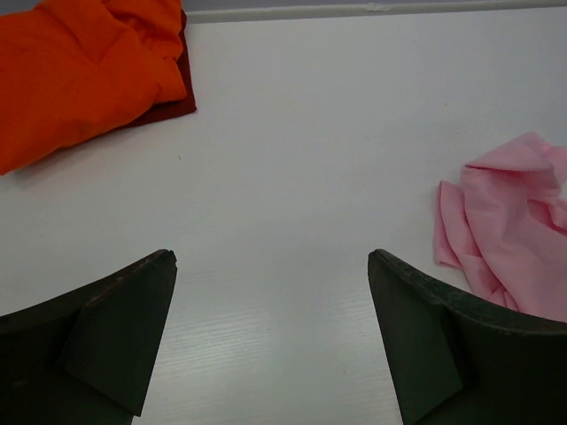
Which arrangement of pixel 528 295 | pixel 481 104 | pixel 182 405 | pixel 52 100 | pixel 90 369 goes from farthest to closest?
pixel 481 104 → pixel 52 100 → pixel 528 295 → pixel 182 405 → pixel 90 369

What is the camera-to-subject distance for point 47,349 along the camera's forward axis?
0.231 feet

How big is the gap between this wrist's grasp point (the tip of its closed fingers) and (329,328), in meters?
0.220

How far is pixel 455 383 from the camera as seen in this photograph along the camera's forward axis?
75 millimetres

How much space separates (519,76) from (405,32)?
18.1 cm

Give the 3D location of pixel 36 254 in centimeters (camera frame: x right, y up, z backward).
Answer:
(-26.1, -3.9, -35.9)

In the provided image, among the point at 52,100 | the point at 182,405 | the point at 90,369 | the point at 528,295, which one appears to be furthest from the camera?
the point at 52,100

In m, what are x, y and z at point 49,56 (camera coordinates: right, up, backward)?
(-0.274, 0.186, -0.396)

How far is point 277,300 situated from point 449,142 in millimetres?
302

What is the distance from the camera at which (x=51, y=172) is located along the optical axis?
401mm

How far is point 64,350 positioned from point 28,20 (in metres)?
0.492

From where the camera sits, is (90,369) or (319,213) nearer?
(90,369)

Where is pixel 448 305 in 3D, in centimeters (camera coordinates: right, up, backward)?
(4.0, -2.2, -8.4)

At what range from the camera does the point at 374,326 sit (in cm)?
34.5

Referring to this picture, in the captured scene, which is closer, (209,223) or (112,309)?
(112,309)

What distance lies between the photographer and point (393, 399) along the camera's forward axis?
317 mm

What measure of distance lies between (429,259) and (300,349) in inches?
6.69

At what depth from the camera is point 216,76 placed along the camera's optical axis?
478 millimetres

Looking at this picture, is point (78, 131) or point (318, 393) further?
point (78, 131)

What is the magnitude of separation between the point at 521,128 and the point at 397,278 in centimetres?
47.2

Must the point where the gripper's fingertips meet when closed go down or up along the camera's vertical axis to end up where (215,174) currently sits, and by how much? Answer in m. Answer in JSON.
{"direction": "up", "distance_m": 0.067}

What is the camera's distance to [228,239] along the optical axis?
377 mm

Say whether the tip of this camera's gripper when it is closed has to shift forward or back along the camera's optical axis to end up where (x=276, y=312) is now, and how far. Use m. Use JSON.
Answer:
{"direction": "forward", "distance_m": 0.197}

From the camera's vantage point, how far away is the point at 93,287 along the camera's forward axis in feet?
0.328

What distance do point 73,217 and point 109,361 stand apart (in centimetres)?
34.1

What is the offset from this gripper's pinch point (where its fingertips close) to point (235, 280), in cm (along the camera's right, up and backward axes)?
(-4.7, -4.9, -20.9)

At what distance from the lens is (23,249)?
36.0 centimetres
